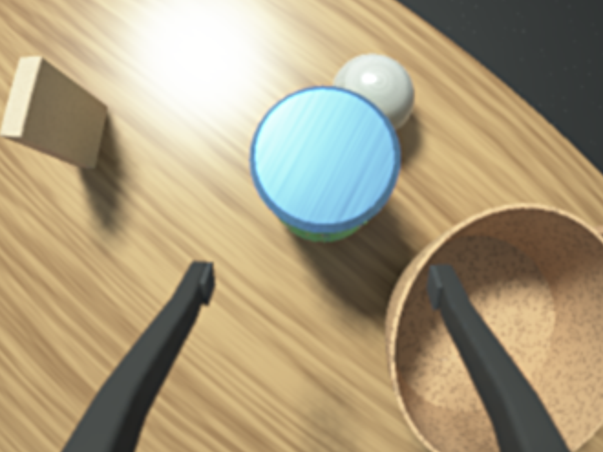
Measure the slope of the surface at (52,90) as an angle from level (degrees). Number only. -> 90
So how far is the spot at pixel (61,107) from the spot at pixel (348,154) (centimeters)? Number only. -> 19
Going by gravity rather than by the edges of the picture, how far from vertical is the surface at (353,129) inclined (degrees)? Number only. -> 90
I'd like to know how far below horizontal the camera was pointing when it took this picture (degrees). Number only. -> 85
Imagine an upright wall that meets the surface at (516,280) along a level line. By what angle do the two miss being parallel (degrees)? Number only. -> 90
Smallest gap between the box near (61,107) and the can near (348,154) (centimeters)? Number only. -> 14
